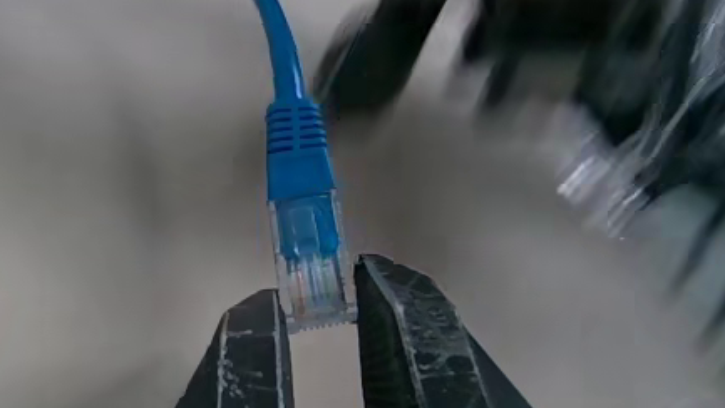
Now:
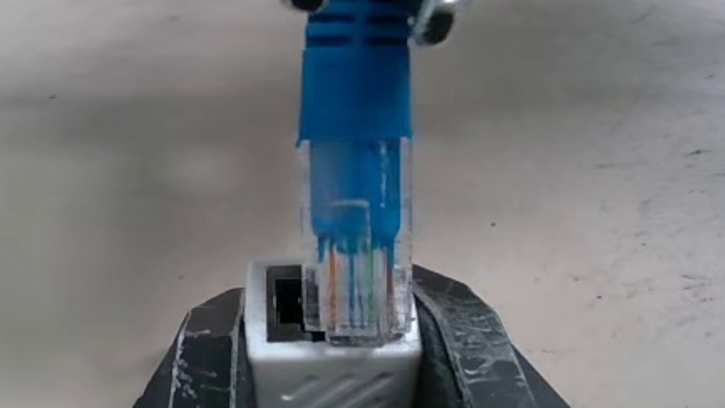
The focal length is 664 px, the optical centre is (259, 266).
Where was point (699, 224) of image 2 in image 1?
hidden
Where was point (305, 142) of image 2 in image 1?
moved
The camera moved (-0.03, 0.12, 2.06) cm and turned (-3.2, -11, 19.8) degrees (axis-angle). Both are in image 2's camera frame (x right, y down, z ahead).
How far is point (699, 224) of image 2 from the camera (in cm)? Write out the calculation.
Same point in image 1: hidden, so can't triangulate
Estimated depth ≈ 13.2 cm
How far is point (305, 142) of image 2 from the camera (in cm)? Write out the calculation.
Same point in image 1: it moved, so can't triangulate
Estimated depth ≈ 6.9 cm
